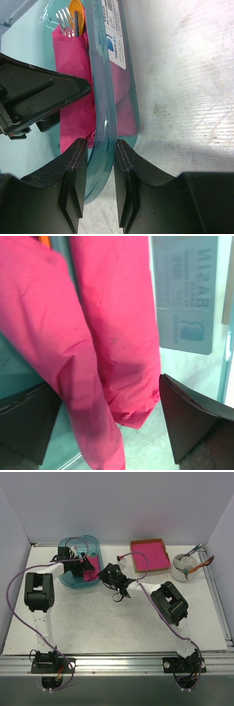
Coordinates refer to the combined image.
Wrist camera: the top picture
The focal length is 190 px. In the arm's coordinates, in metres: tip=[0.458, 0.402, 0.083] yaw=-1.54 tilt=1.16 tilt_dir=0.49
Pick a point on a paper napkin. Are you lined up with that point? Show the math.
Paper napkin: pixel (77, 118)
Going straight down, the gripper lands at: (149, 139)
Offset right in the picture: about -0.071 m
Offset up in the picture: about 0.023 m
Picture right, in the arm's axes = (cos(yaw), sin(yaw)) = (cos(-1.54), sin(-1.54)) = (0.031, -1.000)
Picture up, in the arm's axes = (-sin(yaw), cos(yaw)) = (1.000, 0.031)
Move = offset right * picture right + offset up * picture up = -0.071 * (0.031, -1.000) + 0.023 * (1.000, 0.031) = (0.021, 0.072) m
Target = tip + move = (0.458, 0.402) + (0.021, 0.072) = (0.479, 0.474) m
Distance to move = sqrt(0.021^2 + 0.072^2) = 0.075 m
Lined up (within 0.02 m)? 0.075 >= 0.02, so no
